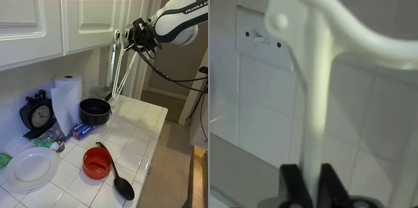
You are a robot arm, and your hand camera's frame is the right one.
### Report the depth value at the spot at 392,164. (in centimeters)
Approximately 55.3 cm.

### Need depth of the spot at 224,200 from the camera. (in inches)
31.5 in from the camera.

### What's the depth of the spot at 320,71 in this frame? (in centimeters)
The spot at 320,71 sits about 14.6 cm away.

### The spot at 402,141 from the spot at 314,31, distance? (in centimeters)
I get 41.1 cm.

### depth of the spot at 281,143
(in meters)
It's roughly 0.654 m from the lens.

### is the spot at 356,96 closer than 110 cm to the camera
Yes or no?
Yes

